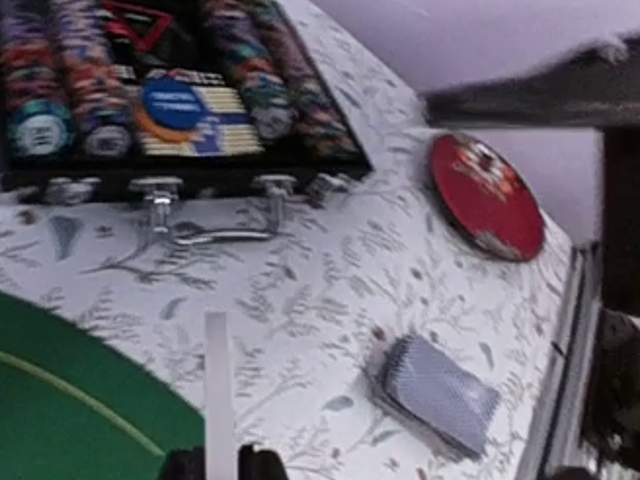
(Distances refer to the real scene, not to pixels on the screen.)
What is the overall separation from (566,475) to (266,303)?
0.946 ft

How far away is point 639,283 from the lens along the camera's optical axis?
0.156 meters

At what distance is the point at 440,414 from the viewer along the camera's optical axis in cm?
42.8

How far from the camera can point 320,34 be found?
0.675 m

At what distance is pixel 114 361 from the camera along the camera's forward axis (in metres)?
0.350

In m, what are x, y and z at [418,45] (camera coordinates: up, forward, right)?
(0.224, 0.752, 0.119)

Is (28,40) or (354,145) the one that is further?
(354,145)

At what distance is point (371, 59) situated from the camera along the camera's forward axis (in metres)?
0.705

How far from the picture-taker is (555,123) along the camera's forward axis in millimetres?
107

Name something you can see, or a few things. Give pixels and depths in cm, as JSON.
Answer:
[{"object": "white button", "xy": [217, 393], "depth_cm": 9.3}]

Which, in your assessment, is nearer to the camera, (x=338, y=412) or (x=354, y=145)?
(x=338, y=412)

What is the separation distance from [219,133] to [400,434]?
244mm

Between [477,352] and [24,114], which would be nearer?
[24,114]

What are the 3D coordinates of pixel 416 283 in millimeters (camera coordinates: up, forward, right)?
(-36, 537, 78)

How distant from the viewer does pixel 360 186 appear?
0.566 meters

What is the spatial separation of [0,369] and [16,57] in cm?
19.8

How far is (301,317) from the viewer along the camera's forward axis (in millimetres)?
450

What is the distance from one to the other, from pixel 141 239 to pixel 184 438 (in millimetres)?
131
